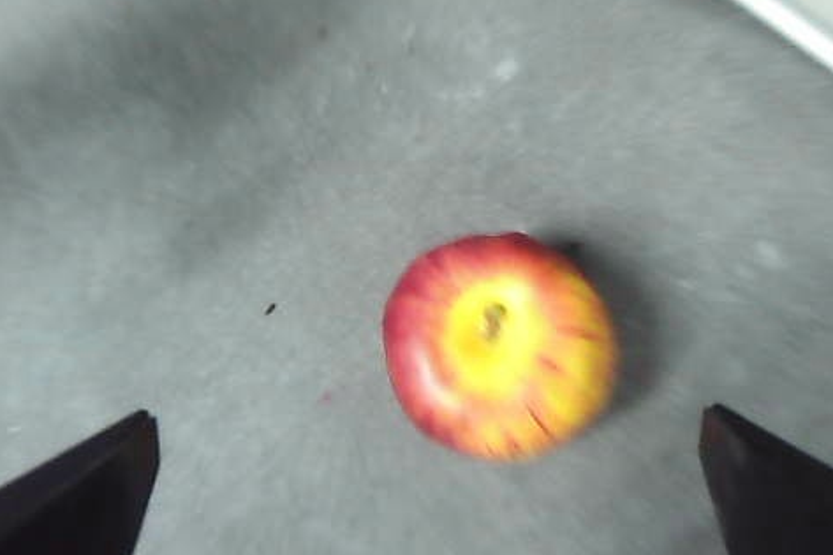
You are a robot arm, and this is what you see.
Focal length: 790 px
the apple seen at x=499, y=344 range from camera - 23.5cm
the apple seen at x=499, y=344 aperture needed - 7.1cm
